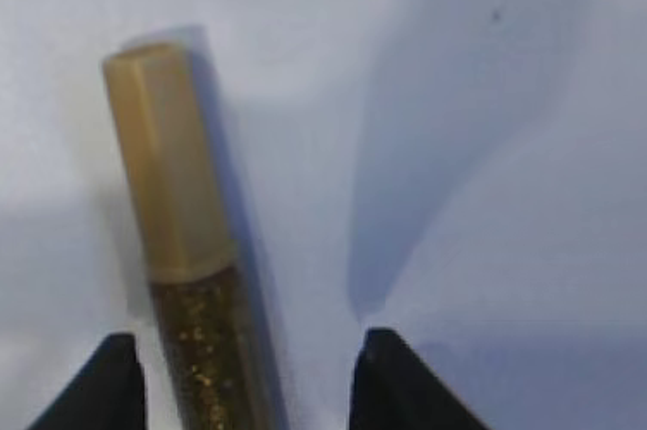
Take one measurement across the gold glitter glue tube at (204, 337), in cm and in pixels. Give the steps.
Physical size ≈ 1.5 cm
Edge pixels: (162, 348), (257, 325)
Size in the image = √((257 - 162)² + (348 - 325)²) = 98 px
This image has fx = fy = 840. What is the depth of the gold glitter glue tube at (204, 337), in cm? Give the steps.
Depth = focal length · physical size / size in the image = 840 · 1.5 / 98 = 12.9 cm
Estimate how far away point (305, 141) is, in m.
0.126
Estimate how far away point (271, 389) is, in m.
0.138
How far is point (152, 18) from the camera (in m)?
0.121
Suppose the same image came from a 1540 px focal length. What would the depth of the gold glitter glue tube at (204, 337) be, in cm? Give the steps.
Depth = focal length · physical size / size in the image = 1540 · 1.5 / 98 = 23.6 cm
